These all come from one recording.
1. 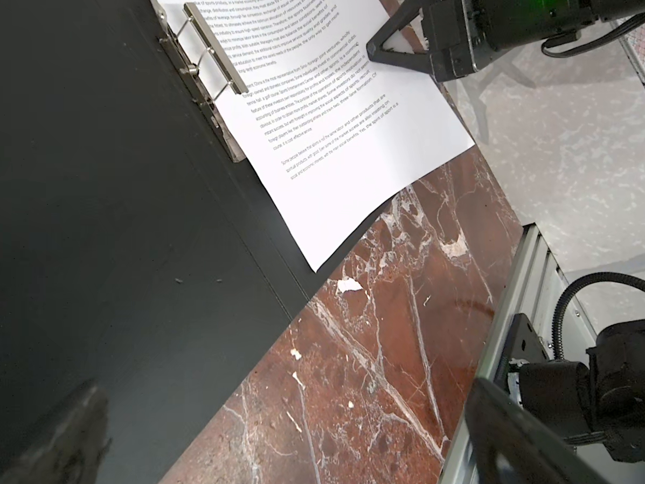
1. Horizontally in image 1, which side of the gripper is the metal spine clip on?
Left.
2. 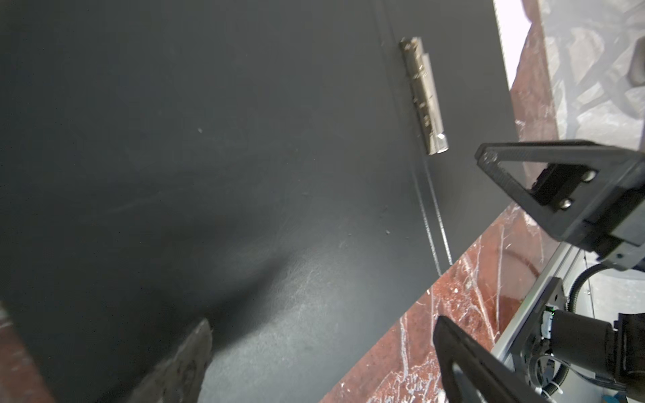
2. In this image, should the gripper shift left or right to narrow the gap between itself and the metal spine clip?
Right.
